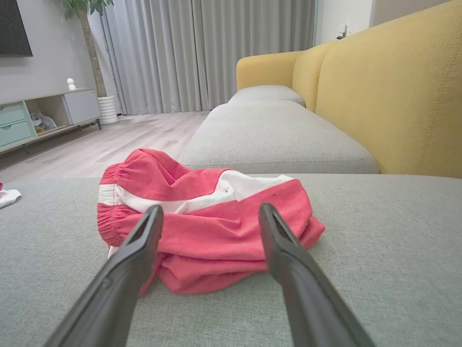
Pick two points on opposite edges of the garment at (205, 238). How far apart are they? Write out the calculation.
Physical size ≈ 13.8 cm
Edge pixels: (195, 293), (219, 168)
Apparent size = sqrt((219 - 195)^2 + (293 - 168)^2) = 127 px
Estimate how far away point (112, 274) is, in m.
0.07
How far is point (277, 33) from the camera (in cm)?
308.0
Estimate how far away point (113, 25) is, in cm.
340.2
